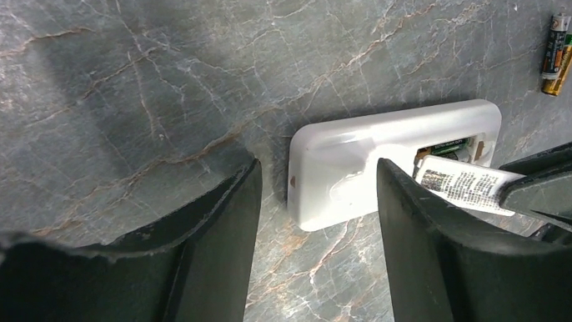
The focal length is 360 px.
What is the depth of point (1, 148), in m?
0.10
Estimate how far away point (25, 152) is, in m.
0.11
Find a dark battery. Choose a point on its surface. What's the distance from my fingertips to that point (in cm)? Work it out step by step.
Where the fingertips would meet: pixel (317, 168), depth ≈ 14.9 cm
Dark battery: pixel (560, 19), depth ≈ 22.6 cm
Ahead = object depth - fingertip depth = 22.6 - 14.9 = 7.7 cm
Right of the fingertips ≈ 15.3 cm
Down from the fingertips ≈ -8.4 cm
Straight-line distance = sqrt(ahead^2 + right^2 + down^2) = sqrt(7.7^2 + 15.3^2 + (-8.4)^2) = 19.1 cm
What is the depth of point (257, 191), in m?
0.14
